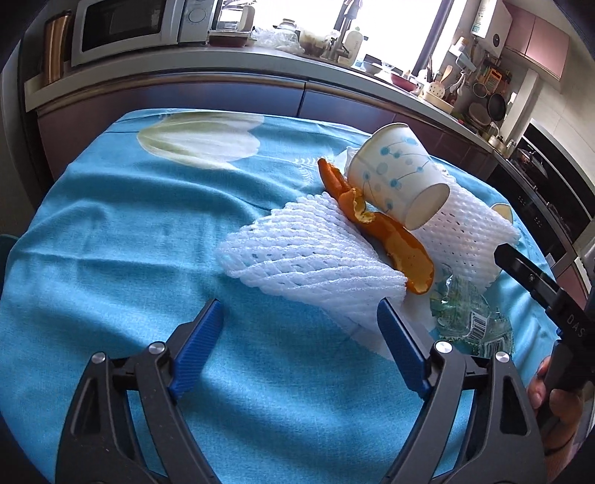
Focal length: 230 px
When the point at (293,365) and the point at (449,286) are compared by distance to the camera, the closer is the point at (293,365).
Between the point at (260,150) and the point at (444,350), the distance is 243 mm.
The distance between the lens and the point at (432,78) is 1053 mm.
